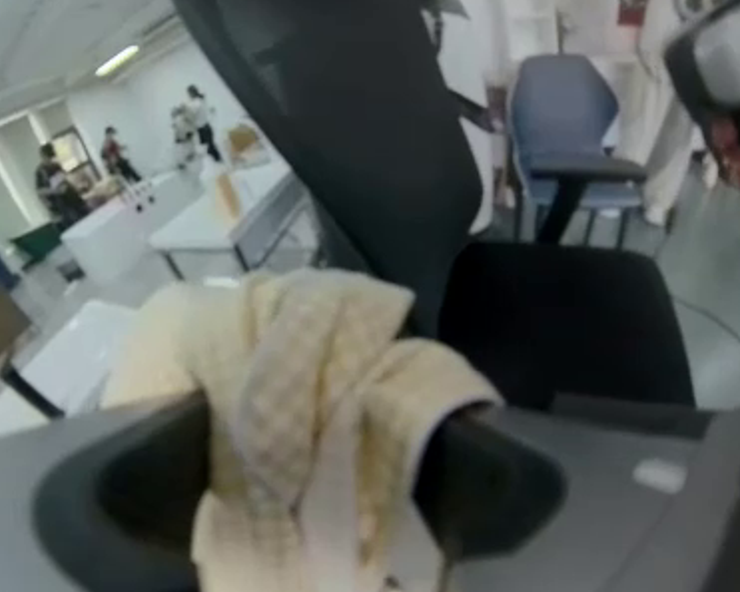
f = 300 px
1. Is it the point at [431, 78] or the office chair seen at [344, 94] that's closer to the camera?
I'd say the office chair seen at [344, 94].
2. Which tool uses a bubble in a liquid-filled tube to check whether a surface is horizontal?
A spirit level
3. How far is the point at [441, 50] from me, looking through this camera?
Approximately 0.671 meters.
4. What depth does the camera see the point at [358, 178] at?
About 0.239 meters from the camera.
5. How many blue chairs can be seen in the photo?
There is one blue chair.
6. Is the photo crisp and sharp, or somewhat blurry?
The photo is somewhat blurry.
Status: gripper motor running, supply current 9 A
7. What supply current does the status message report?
9 A
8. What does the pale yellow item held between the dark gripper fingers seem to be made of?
It seems to be made of soft fabric.
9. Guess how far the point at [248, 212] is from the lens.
It's about 0.978 meters away.
